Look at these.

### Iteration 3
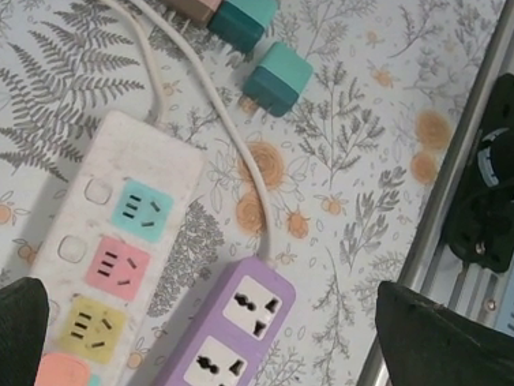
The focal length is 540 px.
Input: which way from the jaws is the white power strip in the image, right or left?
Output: Left.

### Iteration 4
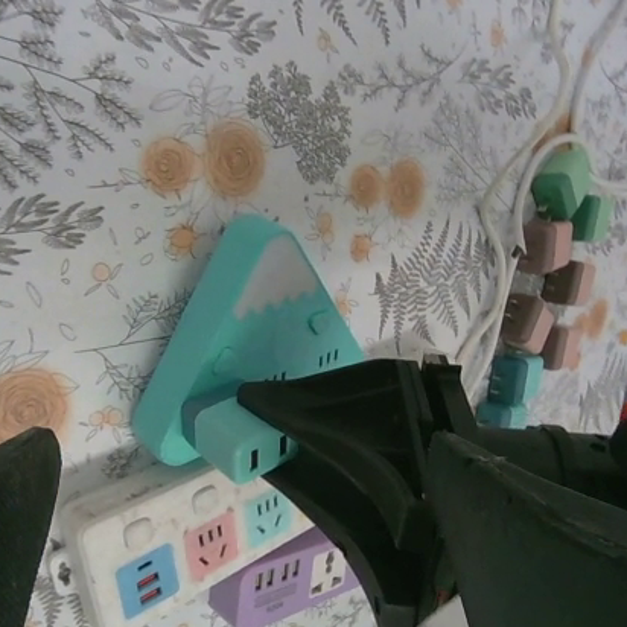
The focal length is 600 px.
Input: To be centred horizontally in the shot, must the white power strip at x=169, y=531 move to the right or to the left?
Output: Right.
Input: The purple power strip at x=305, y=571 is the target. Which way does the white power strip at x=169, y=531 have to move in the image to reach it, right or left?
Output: Right.
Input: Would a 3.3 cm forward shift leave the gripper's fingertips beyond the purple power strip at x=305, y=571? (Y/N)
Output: N.
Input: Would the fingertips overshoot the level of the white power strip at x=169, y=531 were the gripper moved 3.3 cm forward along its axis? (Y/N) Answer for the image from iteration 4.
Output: N.
